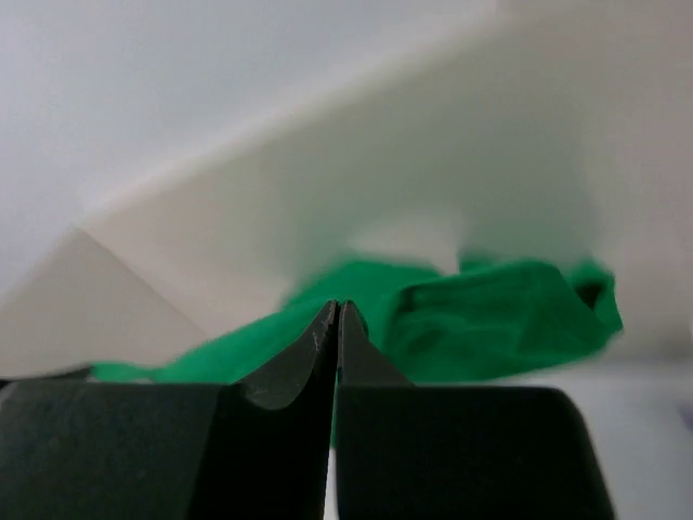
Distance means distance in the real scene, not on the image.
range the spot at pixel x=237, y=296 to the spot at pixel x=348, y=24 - 574 millimetres.
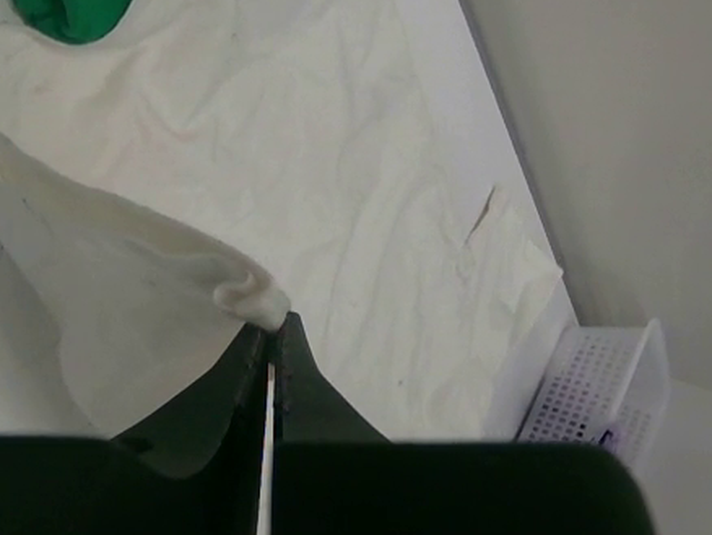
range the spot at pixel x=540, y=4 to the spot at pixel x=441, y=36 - 85 millimetres.
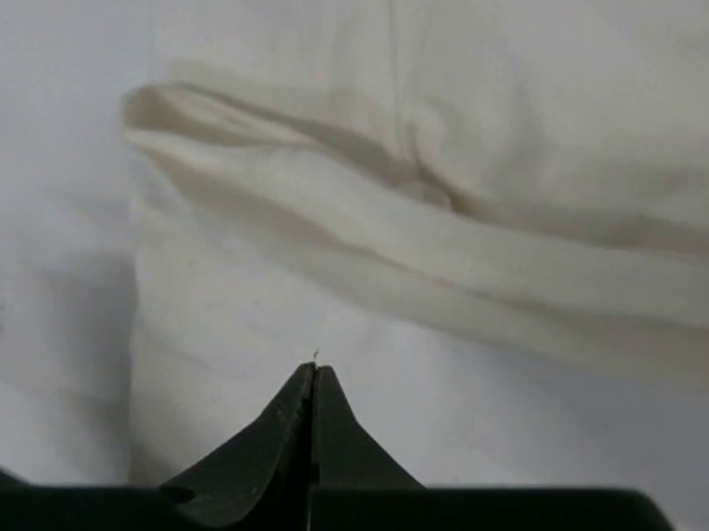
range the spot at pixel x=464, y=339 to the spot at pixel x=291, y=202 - 72 millimetres.
